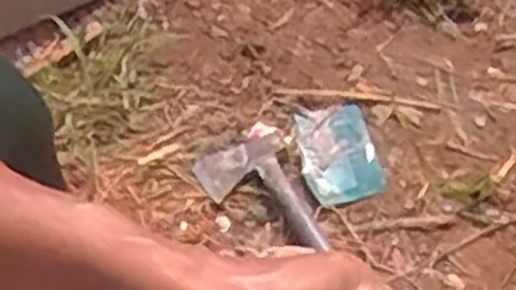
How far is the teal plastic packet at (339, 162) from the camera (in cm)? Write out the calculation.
Edges: (317, 109), (349, 204)
True size ≈ 10.4 cm
Size in pixels = √((349 - 317)² + (204 - 109)²) = 100 px
Focal length ≈ 840 px
Distance from the camera = focal length × true size / size in pixels = 840 × 10.4 / 100 = 87.4 cm
